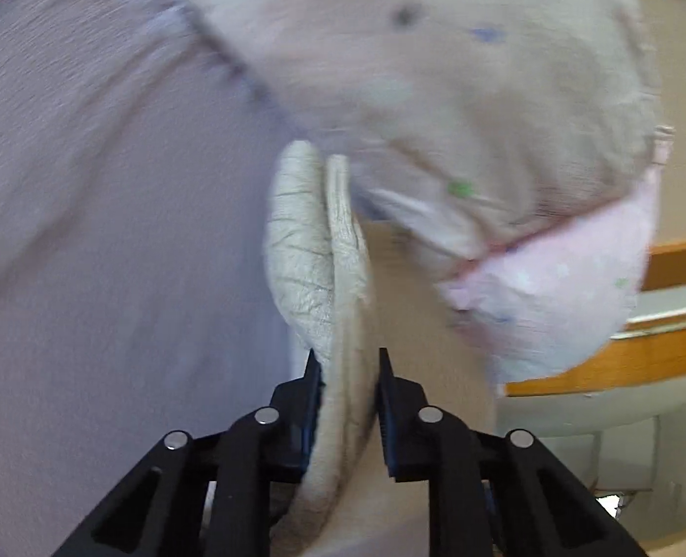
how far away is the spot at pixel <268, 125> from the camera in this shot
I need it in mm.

About 167 millimetres

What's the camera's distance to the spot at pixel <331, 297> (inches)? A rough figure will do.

About 5 inches

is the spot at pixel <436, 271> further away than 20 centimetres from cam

Yes

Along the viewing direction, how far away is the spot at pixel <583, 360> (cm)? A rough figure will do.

About 43 centimetres

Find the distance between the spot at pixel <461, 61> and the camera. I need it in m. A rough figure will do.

About 0.13 metres

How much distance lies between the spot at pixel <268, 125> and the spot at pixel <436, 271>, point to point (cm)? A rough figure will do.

About 21 centimetres

